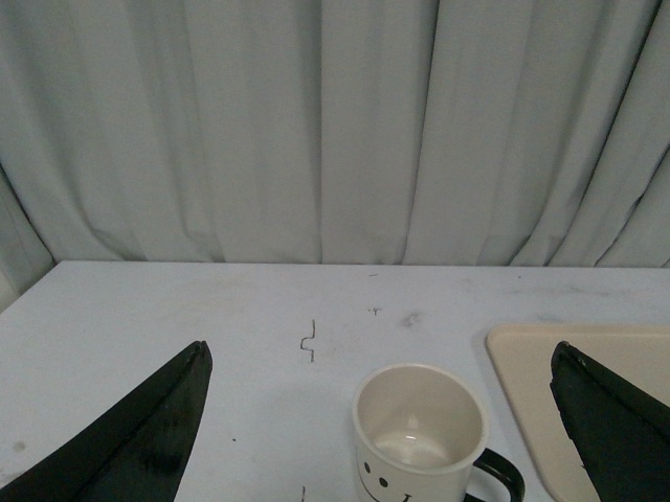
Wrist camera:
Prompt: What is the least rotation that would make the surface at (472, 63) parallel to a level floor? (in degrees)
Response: 86°

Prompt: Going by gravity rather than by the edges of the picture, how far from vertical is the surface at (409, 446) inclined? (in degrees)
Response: 89°

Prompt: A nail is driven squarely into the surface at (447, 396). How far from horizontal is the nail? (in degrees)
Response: 3°

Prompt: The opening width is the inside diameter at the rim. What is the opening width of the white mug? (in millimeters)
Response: 87 millimetres

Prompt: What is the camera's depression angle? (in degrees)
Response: 30°

